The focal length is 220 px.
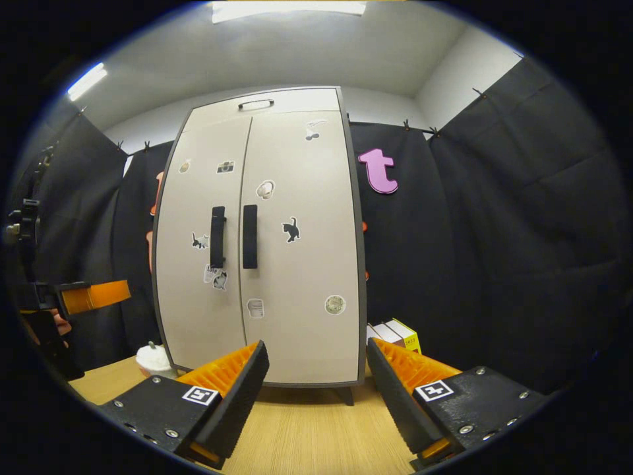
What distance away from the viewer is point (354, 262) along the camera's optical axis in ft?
1.399

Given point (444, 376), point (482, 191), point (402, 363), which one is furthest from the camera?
point (482, 191)

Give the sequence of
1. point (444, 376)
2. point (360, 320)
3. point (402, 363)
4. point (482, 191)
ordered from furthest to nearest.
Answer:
point (482, 191)
point (360, 320)
point (402, 363)
point (444, 376)

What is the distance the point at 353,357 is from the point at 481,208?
0.826 meters

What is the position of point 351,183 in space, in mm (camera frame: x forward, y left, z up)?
(453, -79, 136)

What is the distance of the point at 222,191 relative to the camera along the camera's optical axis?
17.64 inches

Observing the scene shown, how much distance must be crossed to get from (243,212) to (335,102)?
46.4 centimetres

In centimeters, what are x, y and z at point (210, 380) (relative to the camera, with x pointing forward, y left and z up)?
(7.9, 5.9, -9.0)

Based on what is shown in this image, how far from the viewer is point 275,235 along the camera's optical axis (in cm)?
43.1

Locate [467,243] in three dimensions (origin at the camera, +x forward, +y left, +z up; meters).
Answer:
(0.771, -0.680, -0.027)

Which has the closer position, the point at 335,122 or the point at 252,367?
the point at 252,367

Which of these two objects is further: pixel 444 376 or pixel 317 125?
pixel 317 125

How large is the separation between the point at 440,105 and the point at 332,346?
6.990 ft

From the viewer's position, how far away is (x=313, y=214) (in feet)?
1.440

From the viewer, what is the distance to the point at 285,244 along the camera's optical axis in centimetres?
42.8

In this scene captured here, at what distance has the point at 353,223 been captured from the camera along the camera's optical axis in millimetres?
438

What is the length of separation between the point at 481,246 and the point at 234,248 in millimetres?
918

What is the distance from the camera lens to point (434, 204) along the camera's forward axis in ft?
2.914

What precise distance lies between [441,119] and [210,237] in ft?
6.544

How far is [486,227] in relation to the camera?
671 millimetres

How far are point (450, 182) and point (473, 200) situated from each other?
0.187 m

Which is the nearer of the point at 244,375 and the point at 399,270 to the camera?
the point at 244,375

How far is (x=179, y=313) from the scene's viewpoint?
407mm
